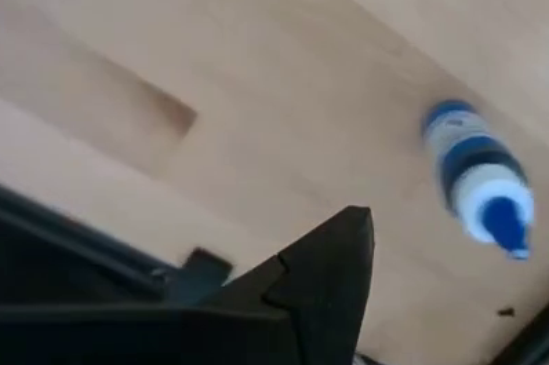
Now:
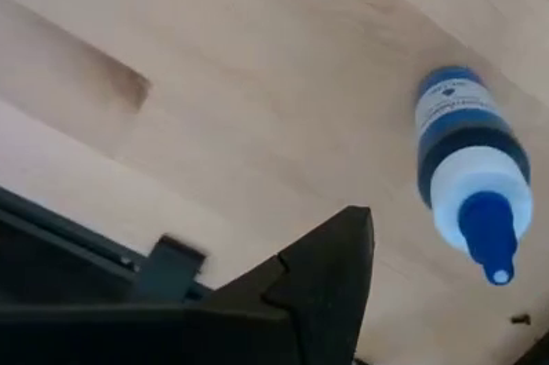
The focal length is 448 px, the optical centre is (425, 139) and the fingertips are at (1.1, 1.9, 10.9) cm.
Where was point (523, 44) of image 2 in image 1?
[507, 82]
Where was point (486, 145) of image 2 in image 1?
[493, 163]
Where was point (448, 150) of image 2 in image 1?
[469, 166]
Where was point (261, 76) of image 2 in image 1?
[293, 109]
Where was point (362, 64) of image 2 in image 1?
[378, 97]
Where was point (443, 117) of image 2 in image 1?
[459, 144]
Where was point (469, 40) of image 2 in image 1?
[465, 78]
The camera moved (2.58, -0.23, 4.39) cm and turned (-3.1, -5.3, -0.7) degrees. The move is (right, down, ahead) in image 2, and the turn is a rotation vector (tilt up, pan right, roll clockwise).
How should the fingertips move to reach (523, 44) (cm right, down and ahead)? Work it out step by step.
In image 1: (507, 82)
Lens distortion: small
Without the rotation = (507, 82) rotated by (3.1, 5.3, 0.7) degrees = (552, 57)
Disparity in x = 552 − 523 = 29 px
Pixels from centre = 552 − 425 = 127 px
Depth = (focal length × move right − pixels from centre × move ahead) ÷ disparity = (448 × 2.58 − 127 × 4.39) ÷ 29 = (1155.84 − 557.53) ÷ 29 = 598.31 ÷ 29 = 20.6 cm
Right of the camera = (x − centre x) × depth ÷ focal length = (523 − 425) × 20.6 ÷ 448 = 4.5 cm
Down from the camera = (y − centre y) × depth ÷ focal length = (44 − 139) × 20.6 ÷ 448 = -4.4 cm
Offset = (right, down, depth) − fingertips = (4.5, -4.4, 20.6) − (1.1, 1.9, 10.9) = (3.4, -6.3, 9.7) cm
Is that point where the fingertips would close? no
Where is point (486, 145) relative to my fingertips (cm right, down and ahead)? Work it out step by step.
In image 1: (493, 163)
Lens distortion: small
Without the rotation = (493, 163) rotated by (3.1, 5.3, 0.7) degrees = (536, 140)
Disparity in x = 536 − 486 = 50 px
Pixels from centre = 536 − 425 = 111 px
Depth = (focal length × move right − pixels from centre × move ahead) ÷ disparity = (448 × 2.58 − 111 × 4.39) ÷ 50 = (1155.84 − 487.29) ÷ 50 = 668.55 ÷ 50 = 13.4 cm
Right of the camera = (x − centre x) × depth ÷ focal length = (486 − 425) × 13.4 ÷ 448 = 1.8 cm
Down from the camera = (y − centre y) × depth ÷ focal length = (145 − 139) × 13.4 ÷ 448 = 0.2 cm
Offset = (right, down, depth) − fingertips = (1.8, 0.2, 13.4) − (1.1, 1.9, 10.9) = (0.7, -1.7, 2.5) cm
Is that point where the fingertips would close? no
